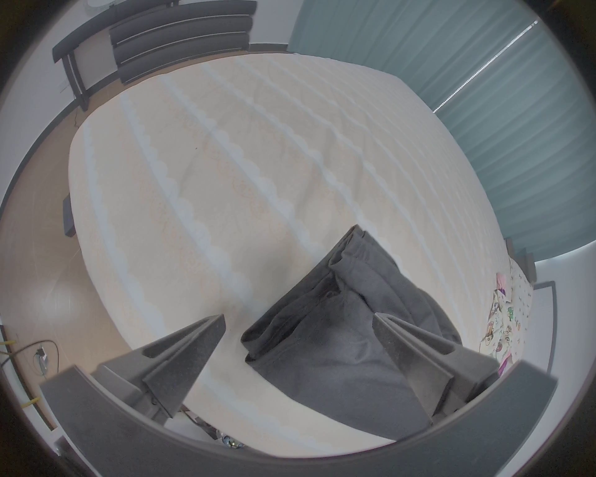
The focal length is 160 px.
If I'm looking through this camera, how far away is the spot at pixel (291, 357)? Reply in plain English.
The camera is 12.1 centimetres from the spot at pixel (291, 357).
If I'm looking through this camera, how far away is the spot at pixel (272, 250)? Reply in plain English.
The camera is 14.5 centimetres from the spot at pixel (272, 250).
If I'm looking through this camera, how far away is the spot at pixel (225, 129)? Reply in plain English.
The camera is 16.1 centimetres from the spot at pixel (225, 129).
